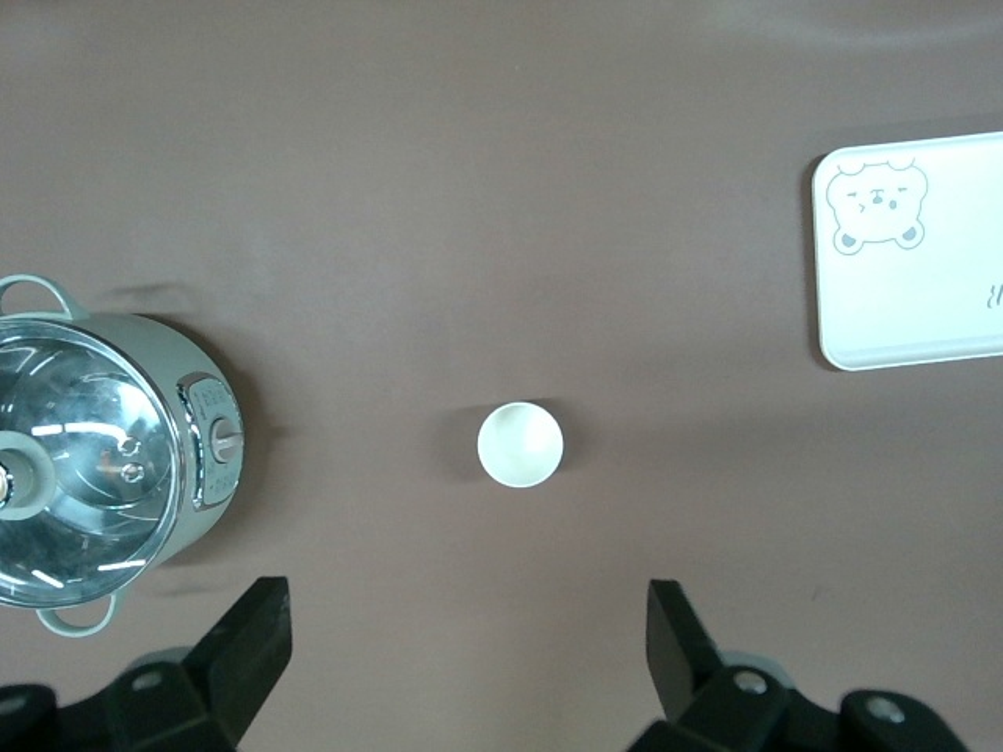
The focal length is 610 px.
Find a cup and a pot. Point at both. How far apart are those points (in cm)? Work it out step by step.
Cup: pixel (521, 442), depth ≈ 55.6 cm
Pot: pixel (123, 426), depth ≈ 55.3 cm
Gap across the image ≈ 36.5 cm
Depth gap = 55.6 - 55.3 = 0.3 cm
Distance = sqrt(gap across the image^2 + depth gap^2) = sqrt(36.5^2 + 0.3^2) = 36.5 cm
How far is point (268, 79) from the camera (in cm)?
59.1
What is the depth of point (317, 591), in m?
0.644
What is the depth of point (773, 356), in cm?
62.4
